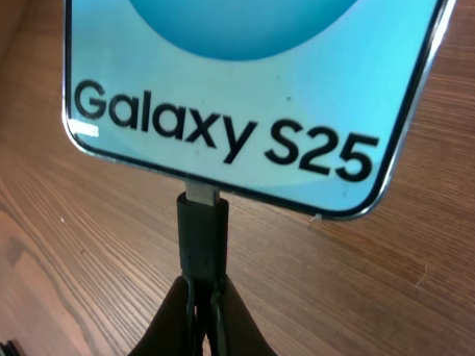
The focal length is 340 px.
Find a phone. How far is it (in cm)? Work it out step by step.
Pixel: (245, 81)
Edge pixels: (64, 100), (418, 100)
Size in the image = 418 - 64 = 354 px
Actual size ≈ 6.6 cm
Depth = focal length * actual size / size in the image = 340 * 6.6 / 354 = 6.3 cm
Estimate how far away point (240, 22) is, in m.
0.057
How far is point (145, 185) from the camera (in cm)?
41.1
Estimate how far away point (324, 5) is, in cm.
5.2
